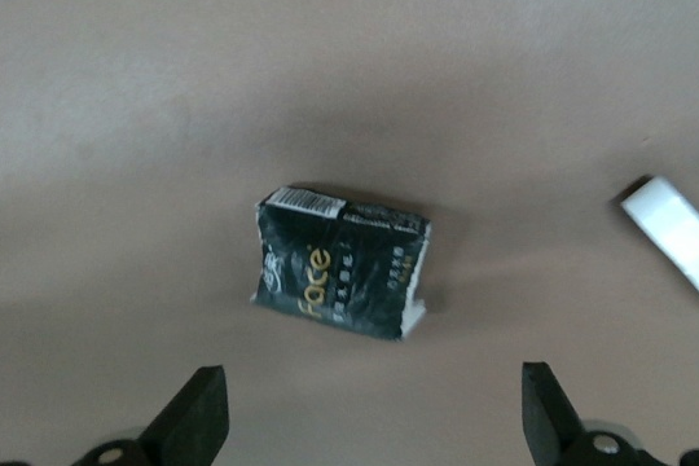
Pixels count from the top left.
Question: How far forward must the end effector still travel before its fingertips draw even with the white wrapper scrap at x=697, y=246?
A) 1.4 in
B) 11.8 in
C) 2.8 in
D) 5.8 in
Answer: A)

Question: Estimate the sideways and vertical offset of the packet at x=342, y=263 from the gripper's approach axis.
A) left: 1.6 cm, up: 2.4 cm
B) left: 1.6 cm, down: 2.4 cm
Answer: A)

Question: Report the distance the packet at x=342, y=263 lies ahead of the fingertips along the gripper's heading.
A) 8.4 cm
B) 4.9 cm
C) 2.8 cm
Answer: B)

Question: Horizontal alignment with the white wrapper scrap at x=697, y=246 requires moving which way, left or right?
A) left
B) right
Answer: B)

